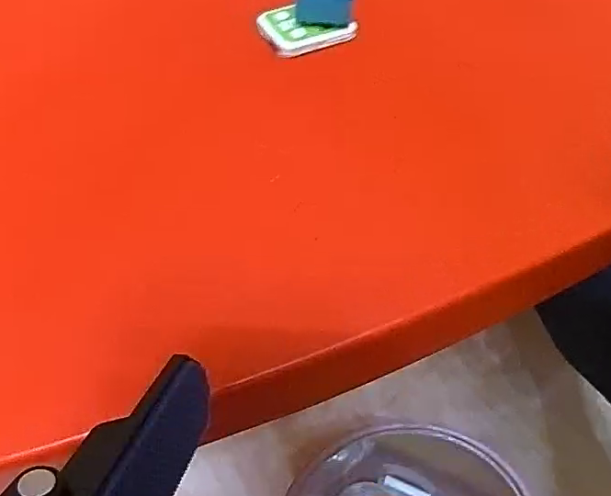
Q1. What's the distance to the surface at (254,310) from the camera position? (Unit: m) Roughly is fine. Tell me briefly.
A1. The distance between the lens and the surface at (254,310) is 0.21 meters.

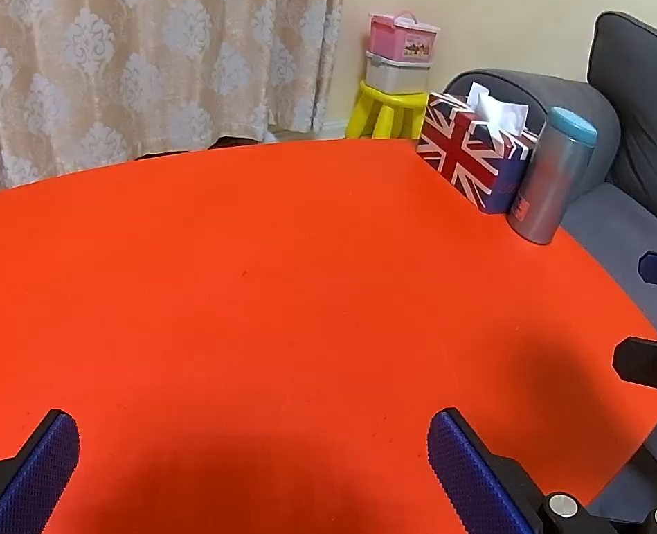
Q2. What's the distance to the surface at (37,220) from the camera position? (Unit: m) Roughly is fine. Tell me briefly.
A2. The distance between the lens and the surface at (37,220) is 0.36 meters.

